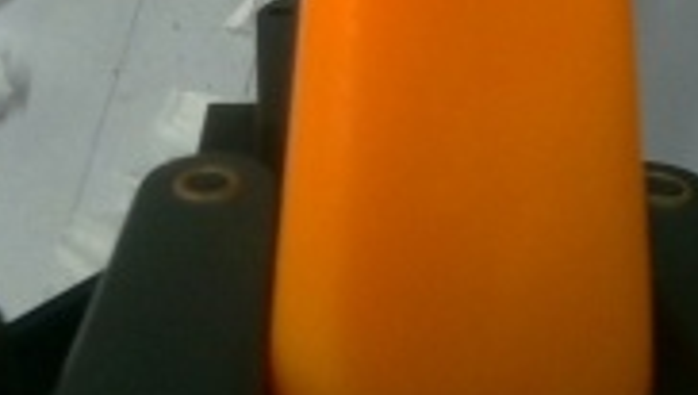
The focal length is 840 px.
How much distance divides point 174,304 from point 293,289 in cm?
1.1

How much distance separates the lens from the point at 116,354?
0.214 ft

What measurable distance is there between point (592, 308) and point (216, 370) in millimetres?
30

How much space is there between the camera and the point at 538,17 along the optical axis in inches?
2.77

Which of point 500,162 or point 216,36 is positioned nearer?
point 500,162

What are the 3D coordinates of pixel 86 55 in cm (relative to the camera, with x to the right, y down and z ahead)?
(-6.3, -3.4, 19.7)

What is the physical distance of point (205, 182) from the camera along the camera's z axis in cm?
9.0

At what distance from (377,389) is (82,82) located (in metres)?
0.152

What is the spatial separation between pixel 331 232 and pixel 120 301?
0.019m

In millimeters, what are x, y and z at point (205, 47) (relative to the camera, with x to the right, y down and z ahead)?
(-34, -35, 192)

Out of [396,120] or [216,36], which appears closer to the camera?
[396,120]

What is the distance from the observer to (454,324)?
0.216 feet

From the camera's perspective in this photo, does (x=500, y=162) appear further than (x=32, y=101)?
No

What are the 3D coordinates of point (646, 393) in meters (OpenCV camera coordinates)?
(0.024, 0.016, 0.068)

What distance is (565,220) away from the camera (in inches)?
2.66

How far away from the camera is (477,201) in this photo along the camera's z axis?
0.220 ft

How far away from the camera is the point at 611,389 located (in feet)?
0.218

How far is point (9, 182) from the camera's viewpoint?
195mm

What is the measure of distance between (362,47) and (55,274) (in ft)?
0.463

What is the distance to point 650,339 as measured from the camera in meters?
0.069
